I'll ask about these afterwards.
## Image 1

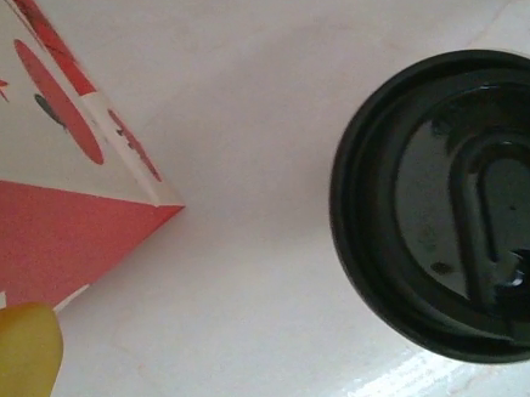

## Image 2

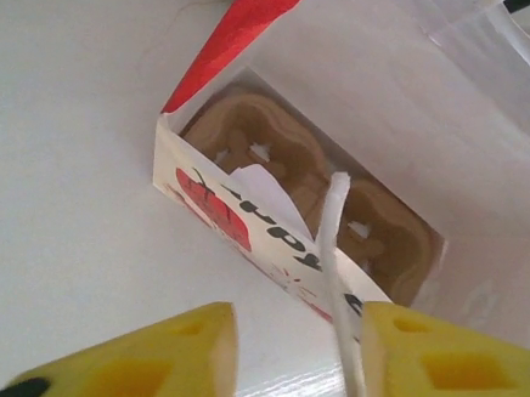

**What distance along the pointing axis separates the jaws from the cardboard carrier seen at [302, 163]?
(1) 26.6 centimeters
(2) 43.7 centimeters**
1

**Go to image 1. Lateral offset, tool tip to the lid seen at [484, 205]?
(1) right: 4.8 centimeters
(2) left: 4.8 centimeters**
1

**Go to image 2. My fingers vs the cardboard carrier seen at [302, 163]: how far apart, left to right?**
right: 0.6 centimeters

